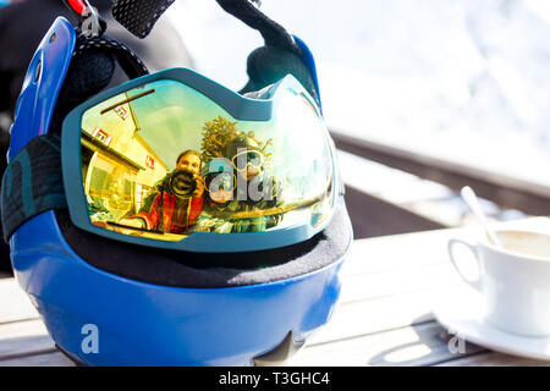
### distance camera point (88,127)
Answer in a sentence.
The range from the camera to point (88,127) is 51.4 centimeters.

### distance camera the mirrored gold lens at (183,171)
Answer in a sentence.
The range from the camera to the mirrored gold lens at (183,171) is 50.6 centimeters.

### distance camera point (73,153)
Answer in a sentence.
The range from the camera to point (73,153) is 51.3 centimeters.

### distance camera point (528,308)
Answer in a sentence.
The range from the camera to point (528,308) is 64.3 centimeters.

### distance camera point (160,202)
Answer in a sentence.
The range from the camera to point (160,202) is 50.8 centimeters.

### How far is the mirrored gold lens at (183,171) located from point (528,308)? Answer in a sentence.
Taking depth into account, the mirrored gold lens at (183,171) and point (528,308) are 32.2 centimeters apart.

